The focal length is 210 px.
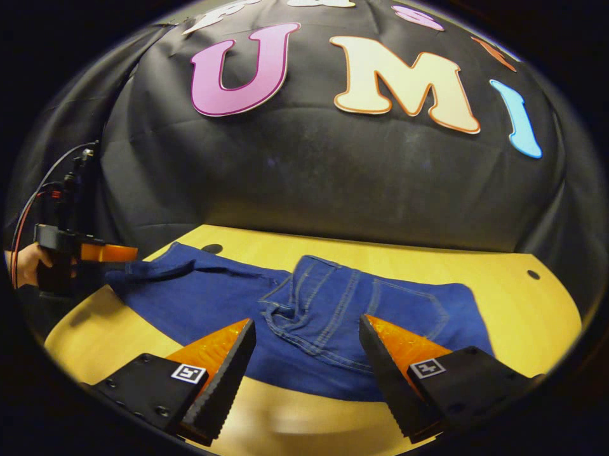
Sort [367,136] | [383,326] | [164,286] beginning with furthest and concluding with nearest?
[367,136] → [164,286] → [383,326]

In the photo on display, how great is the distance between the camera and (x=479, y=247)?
413 millimetres

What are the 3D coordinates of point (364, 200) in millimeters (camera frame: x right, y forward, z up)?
(135, 441, 71)

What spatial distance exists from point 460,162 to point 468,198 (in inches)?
4.07

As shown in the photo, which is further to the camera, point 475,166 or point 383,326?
point 475,166

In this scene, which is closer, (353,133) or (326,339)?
(326,339)

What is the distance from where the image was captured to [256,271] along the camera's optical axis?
0.359 meters

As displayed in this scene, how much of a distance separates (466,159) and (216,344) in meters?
0.556

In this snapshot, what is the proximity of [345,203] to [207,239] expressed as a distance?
1.227 feet

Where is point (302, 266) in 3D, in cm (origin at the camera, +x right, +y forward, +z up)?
(-0.3, 32.6, -7.1)

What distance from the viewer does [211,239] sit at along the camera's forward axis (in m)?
0.509

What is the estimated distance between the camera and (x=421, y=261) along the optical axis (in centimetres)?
40.3

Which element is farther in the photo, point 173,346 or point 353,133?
point 353,133

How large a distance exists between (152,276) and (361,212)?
489 mm

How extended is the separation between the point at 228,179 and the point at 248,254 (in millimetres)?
225

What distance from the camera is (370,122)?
13.84 inches

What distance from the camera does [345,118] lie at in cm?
35.7

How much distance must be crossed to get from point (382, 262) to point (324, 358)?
10.90 inches

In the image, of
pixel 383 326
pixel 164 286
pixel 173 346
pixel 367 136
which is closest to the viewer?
pixel 383 326

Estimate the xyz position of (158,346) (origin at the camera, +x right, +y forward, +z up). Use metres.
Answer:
(-0.214, 0.184, -0.192)

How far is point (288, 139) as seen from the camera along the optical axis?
40.3 cm

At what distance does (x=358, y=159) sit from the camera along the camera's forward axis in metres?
0.396

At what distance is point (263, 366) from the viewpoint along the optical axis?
0.179 m
